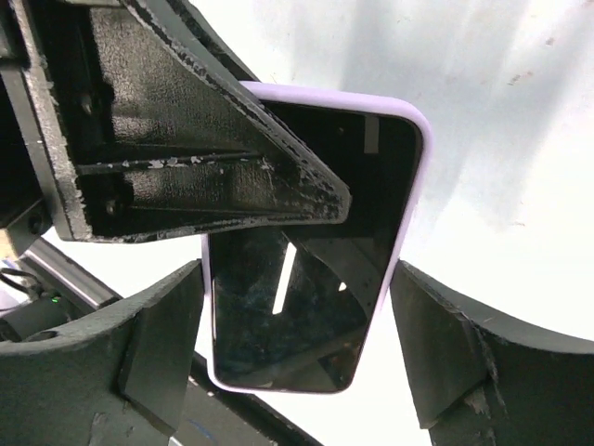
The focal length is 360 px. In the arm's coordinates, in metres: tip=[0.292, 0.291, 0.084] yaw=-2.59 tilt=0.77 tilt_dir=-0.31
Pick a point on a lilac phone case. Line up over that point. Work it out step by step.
Lilac phone case: at (414, 186)
Where the gripper would land: (298, 266)
Offset right in the picture: about 0.041 m
Offset up in the picture: about 0.037 m
Picture right, in the arm's axes = (cos(yaw), sin(yaw)) = (cos(-2.59), sin(-2.59)) = (-0.852, -0.524)
Picture up, in the arm's axes = (-sin(yaw), cos(yaw)) = (0.524, -0.852)
Move = offset right * picture right + offset up * picture up = 0.041 * (-0.852, -0.524) + 0.037 * (0.524, -0.852) = (-0.016, -0.053) m
New position = tip + move = (0.292, 0.291) + (-0.016, -0.053) = (0.276, 0.238) m
Length of the move = sqrt((-0.016)^2 + (-0.053)^2) = 0.055 m
Lined up to begin with (within 0.02 m)? 0.055 >= 0.02, so no
